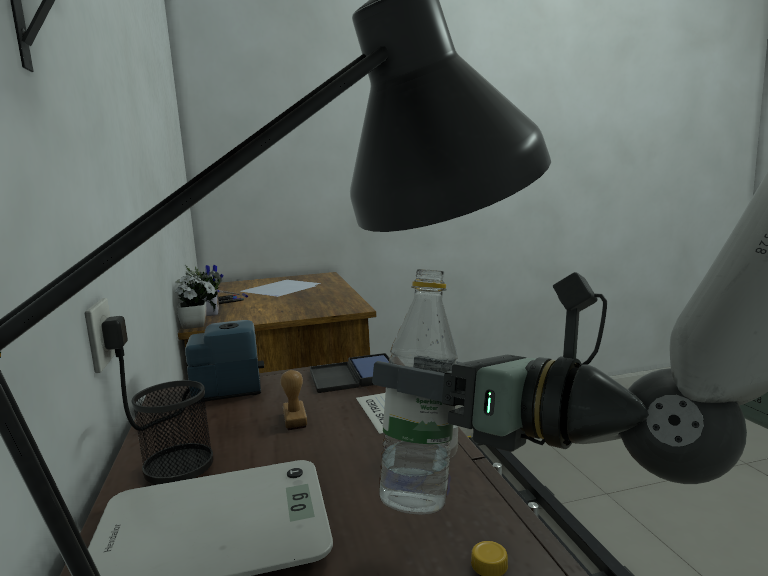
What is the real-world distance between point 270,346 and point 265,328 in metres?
0.06

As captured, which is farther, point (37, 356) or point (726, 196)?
point (726, 196)

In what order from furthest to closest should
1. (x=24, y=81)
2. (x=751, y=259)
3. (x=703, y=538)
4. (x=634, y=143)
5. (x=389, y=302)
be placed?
1. (x=634, y=143)
2. (x=389, y=302)
3. (x=703, y=538)
4. (x=24, y=81)
5. (x=751, y=259)

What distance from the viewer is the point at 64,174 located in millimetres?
647

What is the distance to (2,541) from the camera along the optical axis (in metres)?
0.42

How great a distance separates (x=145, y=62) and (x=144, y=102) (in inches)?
5.79

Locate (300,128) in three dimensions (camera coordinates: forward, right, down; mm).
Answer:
(2028, -322, -615)

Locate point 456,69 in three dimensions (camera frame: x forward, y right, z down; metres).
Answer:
(0.309, 0.043, -0.128)

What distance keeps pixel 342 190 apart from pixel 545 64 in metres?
1.02

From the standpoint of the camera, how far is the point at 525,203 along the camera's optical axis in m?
2.32

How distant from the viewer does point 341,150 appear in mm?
2082

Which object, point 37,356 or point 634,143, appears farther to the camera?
point 634,143

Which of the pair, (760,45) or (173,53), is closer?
(173,53)

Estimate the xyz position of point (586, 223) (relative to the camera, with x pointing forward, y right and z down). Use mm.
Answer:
(2417, 930, -296)

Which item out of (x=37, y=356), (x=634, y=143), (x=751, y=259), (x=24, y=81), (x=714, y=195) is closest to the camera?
(x=751, y=259)

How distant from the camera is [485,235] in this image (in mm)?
2304

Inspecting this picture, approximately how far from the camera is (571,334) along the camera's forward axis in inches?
16.02

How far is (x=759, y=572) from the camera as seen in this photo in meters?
1.45

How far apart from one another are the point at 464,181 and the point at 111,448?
663 mm

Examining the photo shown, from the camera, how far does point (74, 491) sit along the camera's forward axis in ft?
1.89

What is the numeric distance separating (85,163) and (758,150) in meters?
2.94

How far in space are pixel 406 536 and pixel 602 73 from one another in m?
2.34

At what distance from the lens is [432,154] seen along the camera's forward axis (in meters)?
0.30
